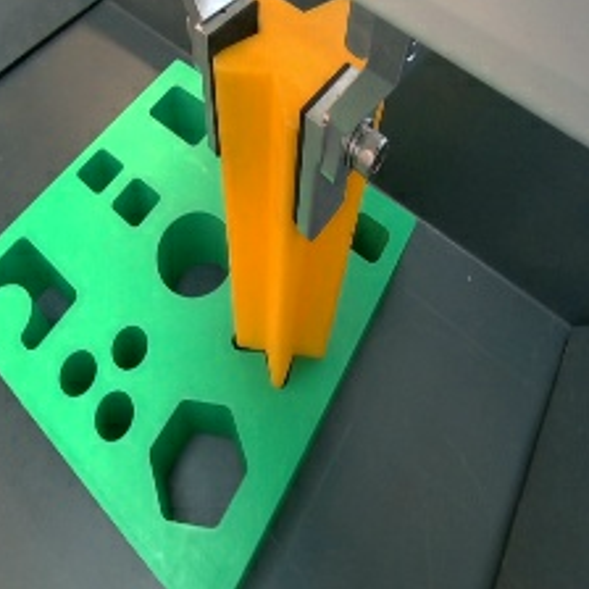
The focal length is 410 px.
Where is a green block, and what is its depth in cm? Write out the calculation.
Pixel: (80, 308)
Edges: (62, 174), (315, 427)
Span in pixels = √((315 - 62)² + (427 - 174)²) = 358 px
Real span ≈ 22.4 cm
Depth = focal length · real span / span in pixels = 410 · 22.4 / 358 = 25.7 cm
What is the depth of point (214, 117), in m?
0.141
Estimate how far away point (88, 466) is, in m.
0.216
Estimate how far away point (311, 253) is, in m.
0.163
